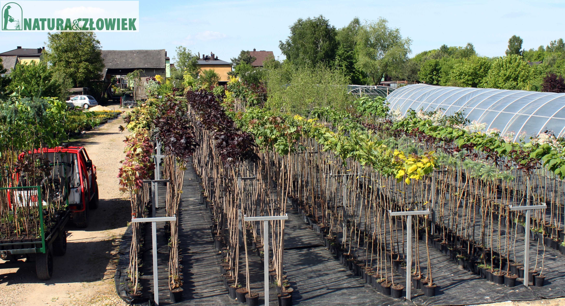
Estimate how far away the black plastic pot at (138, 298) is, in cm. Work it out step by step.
Edges: (128, 295), (149, 295)
True span ~ 26.0 cm
Apparent span = 149 - 128 = 21 px
Focal length ~ 450 px
Distance = focal length * true span / apparent span = 450 * 26.0 / 21 = 557.1 cm
